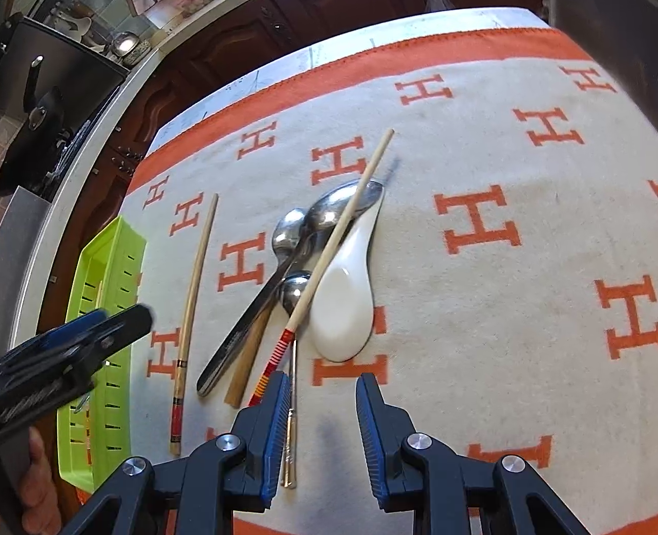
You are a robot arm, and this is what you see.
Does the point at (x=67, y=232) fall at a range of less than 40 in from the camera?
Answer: yes
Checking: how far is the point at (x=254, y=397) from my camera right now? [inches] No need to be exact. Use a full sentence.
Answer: The camera sees the point at (x=254, y=397) at a depth of 7 in.
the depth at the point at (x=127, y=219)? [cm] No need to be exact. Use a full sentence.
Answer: The point at (x=127, y=219) appears at a camera distance of 39 cm.
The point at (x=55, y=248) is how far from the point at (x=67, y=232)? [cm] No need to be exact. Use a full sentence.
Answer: The vector from the point at (x=67, y=232) to the point at (x=55, y=248) has a length of 5 cm.
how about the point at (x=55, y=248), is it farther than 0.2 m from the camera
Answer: yes
